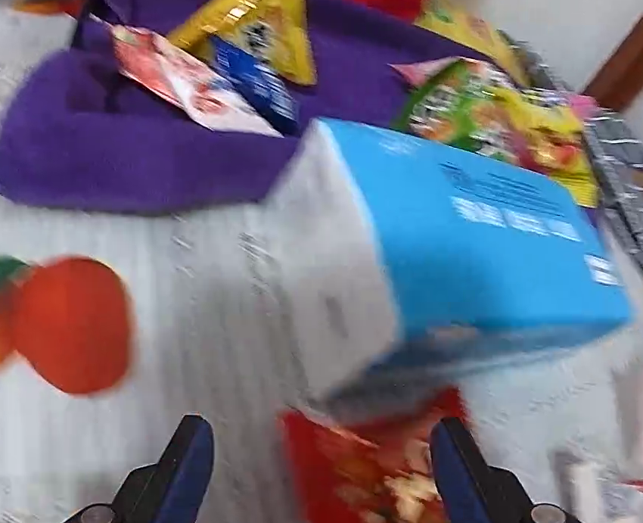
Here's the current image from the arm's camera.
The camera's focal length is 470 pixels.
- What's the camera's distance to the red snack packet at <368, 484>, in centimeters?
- 12.5 centimeters.
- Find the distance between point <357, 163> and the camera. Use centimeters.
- 14.7 centimeters.
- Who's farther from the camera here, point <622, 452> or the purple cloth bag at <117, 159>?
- Point <622, 452>.
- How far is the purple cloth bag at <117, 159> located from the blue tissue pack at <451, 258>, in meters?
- 0.115 meters.
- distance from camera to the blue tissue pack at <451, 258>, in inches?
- 5.4 inches.
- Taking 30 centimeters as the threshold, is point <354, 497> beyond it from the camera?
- No.
